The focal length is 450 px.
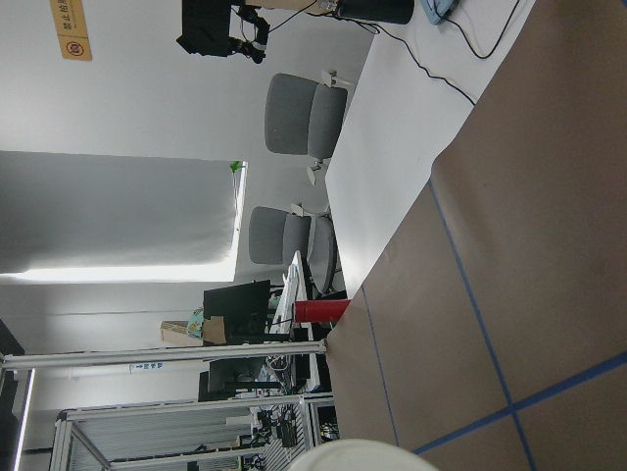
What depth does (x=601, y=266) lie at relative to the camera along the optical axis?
47.1 centimetres

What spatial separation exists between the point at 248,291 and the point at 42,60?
1761 millimetres

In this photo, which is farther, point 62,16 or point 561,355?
point 62,16

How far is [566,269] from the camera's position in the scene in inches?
20.21

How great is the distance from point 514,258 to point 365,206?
82.1 centimetres

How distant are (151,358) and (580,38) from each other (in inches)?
49.36

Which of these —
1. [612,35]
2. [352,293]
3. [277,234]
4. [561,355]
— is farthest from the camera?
[277,234]

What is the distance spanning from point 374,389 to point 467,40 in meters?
0.77

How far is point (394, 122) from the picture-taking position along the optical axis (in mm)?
1209

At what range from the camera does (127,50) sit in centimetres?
255.3

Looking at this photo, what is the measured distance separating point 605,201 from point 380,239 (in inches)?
32.91

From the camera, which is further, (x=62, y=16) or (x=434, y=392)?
(x=62, y=16)

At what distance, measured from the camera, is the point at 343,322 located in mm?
1281

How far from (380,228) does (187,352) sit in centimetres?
67.0

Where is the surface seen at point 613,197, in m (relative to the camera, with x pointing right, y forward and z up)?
(0.302, 0.456, 0.037)

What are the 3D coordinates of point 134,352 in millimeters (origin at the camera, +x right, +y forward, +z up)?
(-520, 1309, -343)

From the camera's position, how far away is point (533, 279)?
0.56 metres

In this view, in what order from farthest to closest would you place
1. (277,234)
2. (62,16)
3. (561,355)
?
(277,234)
(62,16)
(561,355)

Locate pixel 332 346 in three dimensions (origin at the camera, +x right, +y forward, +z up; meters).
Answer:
(0.055, 1.384, -0.345)

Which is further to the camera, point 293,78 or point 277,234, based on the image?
point 277,234

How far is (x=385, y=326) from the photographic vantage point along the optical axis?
1004 mm

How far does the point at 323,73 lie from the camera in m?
2.34

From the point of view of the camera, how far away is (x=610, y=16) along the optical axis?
45.9cm
